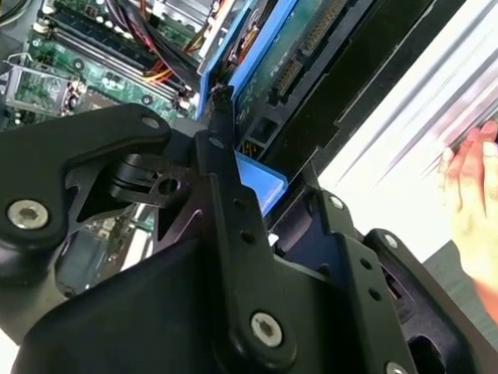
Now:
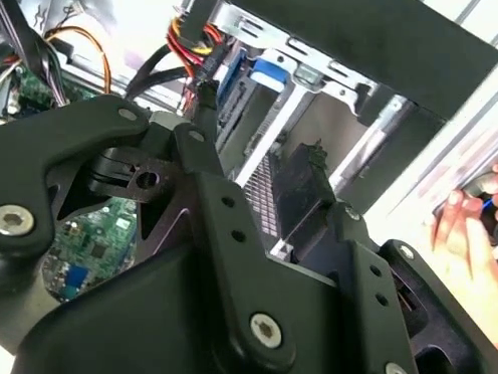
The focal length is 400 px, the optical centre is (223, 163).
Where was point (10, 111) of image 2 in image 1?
[46, 11]
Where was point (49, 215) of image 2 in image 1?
on the gripper
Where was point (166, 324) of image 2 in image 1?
on the gripper
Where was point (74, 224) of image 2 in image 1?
hidden
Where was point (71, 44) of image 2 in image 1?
out of view
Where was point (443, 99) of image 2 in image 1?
out of view
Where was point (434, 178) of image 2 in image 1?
[454, 113]
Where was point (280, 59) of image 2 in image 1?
out of view
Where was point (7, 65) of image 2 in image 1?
out of view
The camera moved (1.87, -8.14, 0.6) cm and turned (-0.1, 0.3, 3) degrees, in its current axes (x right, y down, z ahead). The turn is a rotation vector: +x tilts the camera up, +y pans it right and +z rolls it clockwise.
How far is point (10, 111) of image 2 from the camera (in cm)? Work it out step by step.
Match in image 1: (46, 11)
Lens distortion: small
Corrected for the turn = (46, 11) rotated by (0.1, -0.3, -3) degrees = (36, 19)
Shift in y = 19 - 111 = -92 px
Pixels from centre = 19 - 163 = -144 px
Depth = (focal length * move down - pixels from centre * move ahead) / shift = (400 * (-8.14) - (-144) * 0.6) / (-92) = (-3256 - (-86.4)) / (-92) = -3169.6 / (-92) = 34.5 cm
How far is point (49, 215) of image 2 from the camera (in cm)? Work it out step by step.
Match in image 1: it moves with the camera, so can't triangulate
Estimated depth ~ 6.8 cm
